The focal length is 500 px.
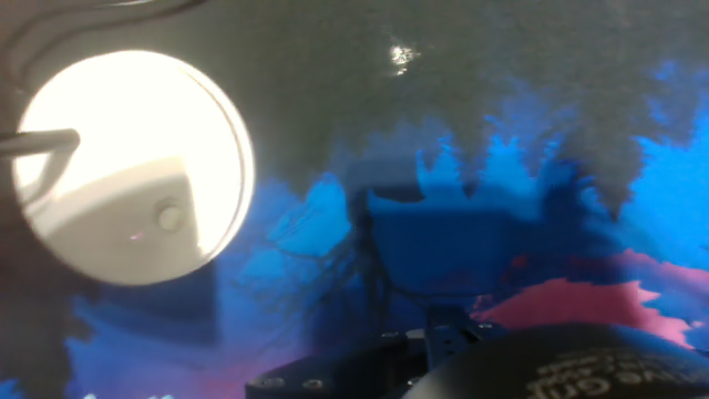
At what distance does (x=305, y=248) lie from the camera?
0.323 meters

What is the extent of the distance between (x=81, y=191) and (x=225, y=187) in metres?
0.085

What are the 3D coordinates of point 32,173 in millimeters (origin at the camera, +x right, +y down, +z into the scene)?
(-197, -17, 301)

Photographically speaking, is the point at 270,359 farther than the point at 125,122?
Yes

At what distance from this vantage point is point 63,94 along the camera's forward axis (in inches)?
11.64

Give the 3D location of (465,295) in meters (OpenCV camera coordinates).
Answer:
(0.067, 0.060, 0.322)

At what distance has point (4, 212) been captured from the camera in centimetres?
33.0

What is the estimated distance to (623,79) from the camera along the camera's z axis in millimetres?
296

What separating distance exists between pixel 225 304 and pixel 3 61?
208 millimetres

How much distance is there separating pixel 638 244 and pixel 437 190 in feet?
0.422

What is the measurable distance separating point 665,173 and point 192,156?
283 millimetres

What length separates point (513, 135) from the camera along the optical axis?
305 millimetres

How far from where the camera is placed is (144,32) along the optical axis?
309mm

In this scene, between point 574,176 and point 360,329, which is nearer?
point 574,176

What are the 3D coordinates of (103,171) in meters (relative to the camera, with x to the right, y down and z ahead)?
(-0.152, -0.018, 0.297)

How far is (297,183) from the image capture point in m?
0.317

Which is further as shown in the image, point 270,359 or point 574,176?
point 270,359

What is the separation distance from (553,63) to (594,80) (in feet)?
0.086

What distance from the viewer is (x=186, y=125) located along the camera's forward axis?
0.961ft

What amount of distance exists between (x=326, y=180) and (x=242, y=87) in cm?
7.7

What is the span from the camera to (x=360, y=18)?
300 millimetres
